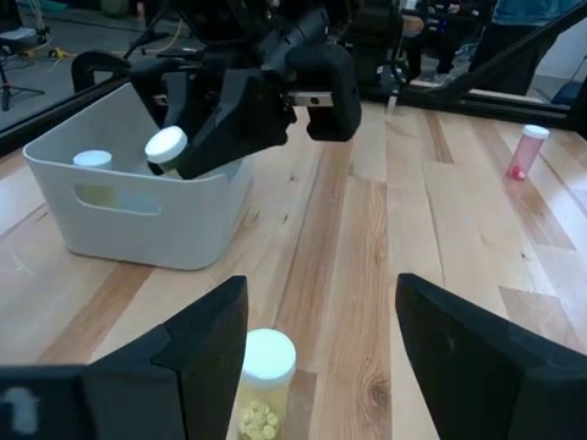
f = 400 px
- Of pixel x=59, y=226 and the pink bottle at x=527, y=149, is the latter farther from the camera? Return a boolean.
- True
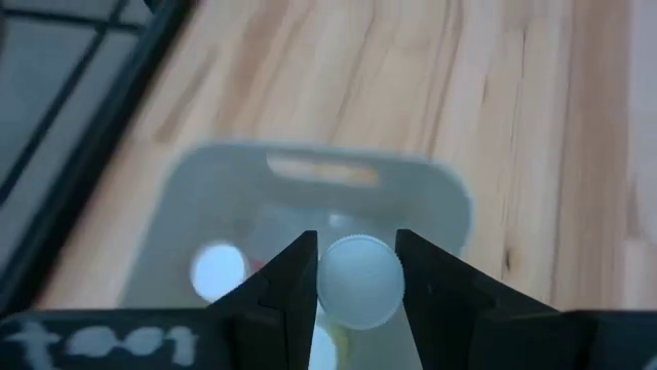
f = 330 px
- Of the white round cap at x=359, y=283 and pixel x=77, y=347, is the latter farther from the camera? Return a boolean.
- False
